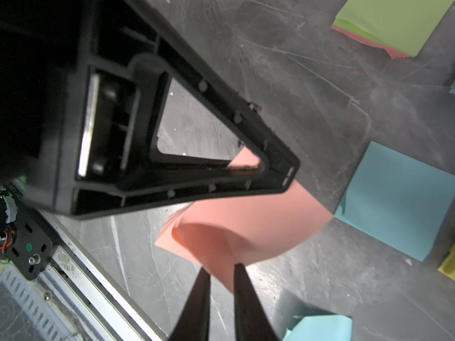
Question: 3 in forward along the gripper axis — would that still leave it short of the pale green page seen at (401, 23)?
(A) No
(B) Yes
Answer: B

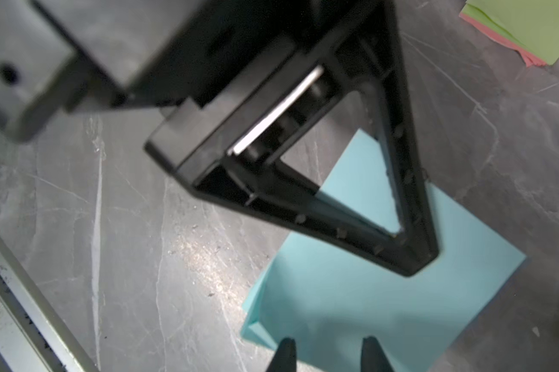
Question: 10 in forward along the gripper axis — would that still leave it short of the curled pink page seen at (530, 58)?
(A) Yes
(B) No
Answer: B

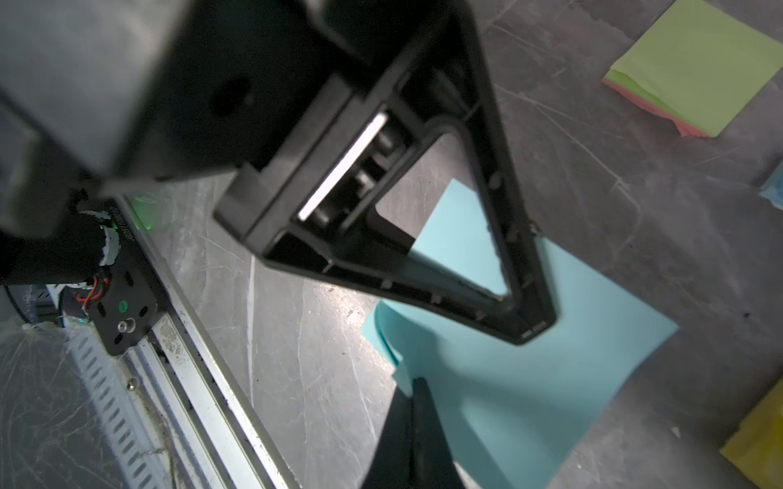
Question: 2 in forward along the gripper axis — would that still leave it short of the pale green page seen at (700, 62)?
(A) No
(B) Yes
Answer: B

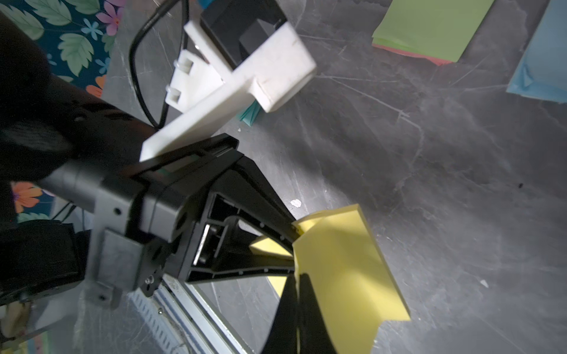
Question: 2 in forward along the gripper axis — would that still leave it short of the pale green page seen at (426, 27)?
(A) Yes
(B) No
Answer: A

